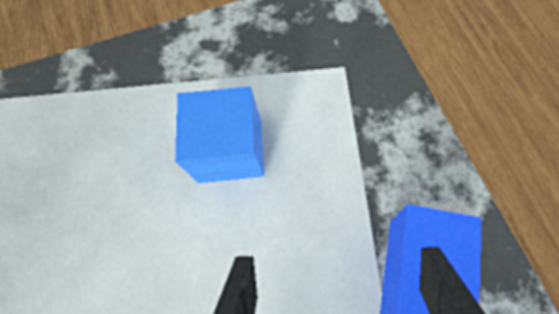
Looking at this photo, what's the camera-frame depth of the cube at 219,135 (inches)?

Roughly 9.6 in

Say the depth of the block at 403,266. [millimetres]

Roughly 198 mm

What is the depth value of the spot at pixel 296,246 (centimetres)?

Roughly 26.3 cm

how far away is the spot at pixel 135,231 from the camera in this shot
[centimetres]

Roughly 27.8 cm

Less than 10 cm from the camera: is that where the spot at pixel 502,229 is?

No

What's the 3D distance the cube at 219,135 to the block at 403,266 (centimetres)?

Roughly 13.6 cm

